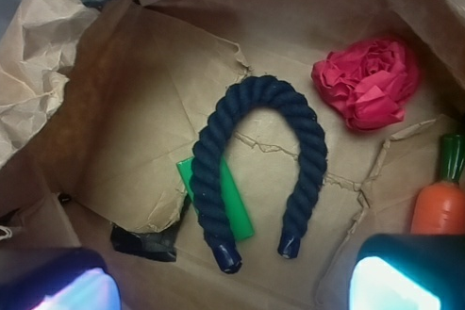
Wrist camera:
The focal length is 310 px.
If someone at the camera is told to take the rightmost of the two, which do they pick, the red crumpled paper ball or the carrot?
The carrot
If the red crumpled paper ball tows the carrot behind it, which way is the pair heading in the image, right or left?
Left
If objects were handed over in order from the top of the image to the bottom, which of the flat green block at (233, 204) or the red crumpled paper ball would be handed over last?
The flat green block
